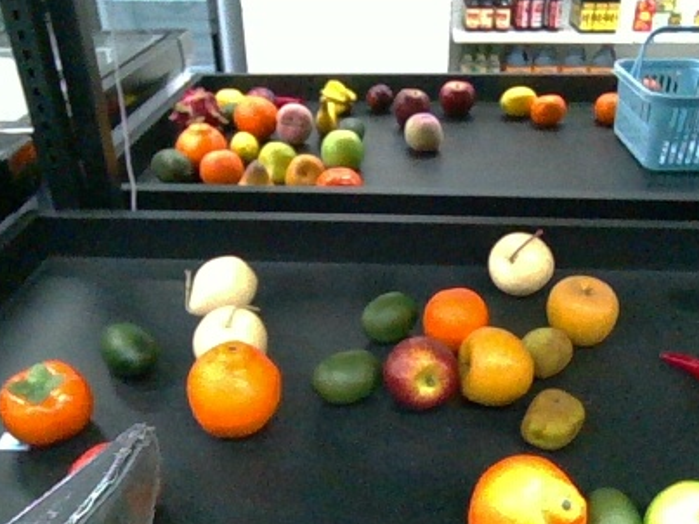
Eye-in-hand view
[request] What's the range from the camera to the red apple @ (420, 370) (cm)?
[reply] 73.5 centimeters.
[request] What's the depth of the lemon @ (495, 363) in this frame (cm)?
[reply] 73.3 centimeters.
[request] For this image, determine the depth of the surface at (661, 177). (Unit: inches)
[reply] 55.0 inches.
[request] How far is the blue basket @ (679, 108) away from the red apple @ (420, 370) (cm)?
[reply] 95.1 centimeters.
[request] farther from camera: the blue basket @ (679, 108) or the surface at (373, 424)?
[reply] The blue basket @ (679, 108).
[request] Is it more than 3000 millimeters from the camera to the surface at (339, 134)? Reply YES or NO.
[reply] NO.
